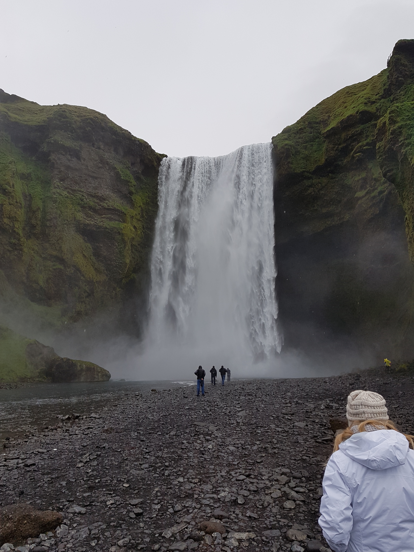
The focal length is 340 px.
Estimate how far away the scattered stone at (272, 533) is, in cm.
409.4
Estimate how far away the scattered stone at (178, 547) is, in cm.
391.2
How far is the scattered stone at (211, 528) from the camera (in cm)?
423.0
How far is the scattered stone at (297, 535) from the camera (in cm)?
401.2
